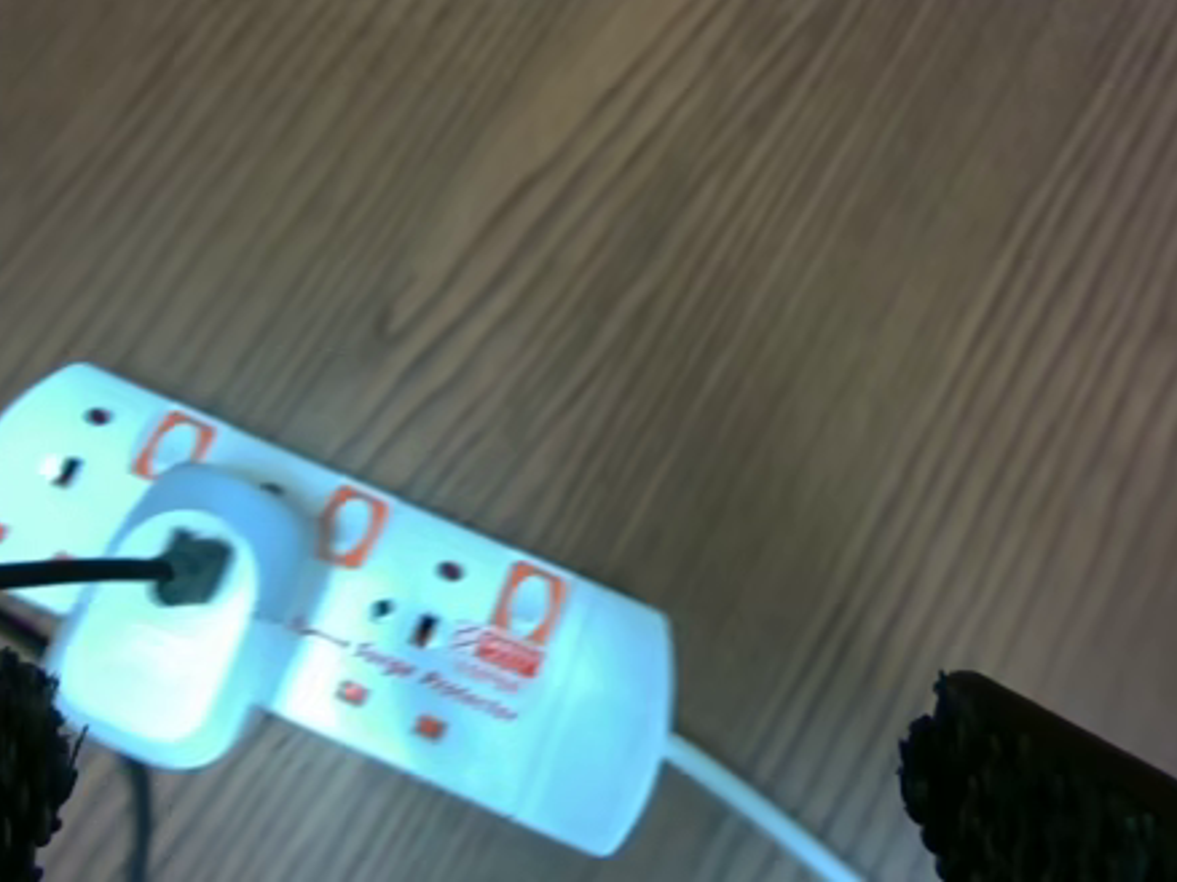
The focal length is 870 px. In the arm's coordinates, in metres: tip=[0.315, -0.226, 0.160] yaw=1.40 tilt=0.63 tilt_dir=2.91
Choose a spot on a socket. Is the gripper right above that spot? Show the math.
Socket: pixel (478, 658)
Where the gripper would land: (488, 631)
Offset right in the image ≈ -0.002 m
Offset up in the image ≈ -0.007 m
Image right, in the arm's axes = (cos(yaw), sin(yaw)) = (cos(1.40), sin(1.40)) = (0.170, 0.985)
Image up, in the arm's axes = (-sin(yaw), cos(yaw)) = (-0.985, 0.170)
Move = offset right * image right + offset up * image up = -0.002 * (0.170, 0.985) + (-0.007) * (-0.985, 0.170) = (0.007, -0.003) m
Goal = tip + move = (0.315, -0.226) + (0.007, -0.003) = (0.322, -0.229) m
Length of the move = sqrt(0.007^2 + (-0.003)^2) = 0.008 m
Lined up (within 0.02 m)? 0.008 < 0.02, so yes
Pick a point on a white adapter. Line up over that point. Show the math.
White adapter: pixel (183, 620)
Where the gripper would land: (488, 631)
Offset right in the image ≈ -0.071 m
Offset up in the image ≈ 0.003 m
Image right, in the arm's axes = (cos(yaw), sin(yaw)) = (cos(1.40), sin(1.40)) = (0.170, 0.985)
Image up, in the arm's axes = (-sin(yaw), cos(yaw)) = (-0.985, 0.170)
Move = offset right * image right + offset up * image up = -0.071 * (0.170, 0.985) + 0.003 * (-0.985, 0.170) = (-0.015, -0.069) m
Goal = tip + move = (0.315, -0.226) + (-0.015, -0.069) = (0.300, -0.295) m
Length of the move = sqrt((-0.015)^2 + (-0.069)^2) = 0.071 m
Already lined up (within 0.02 m)? 0.071 >= 0.02, so no
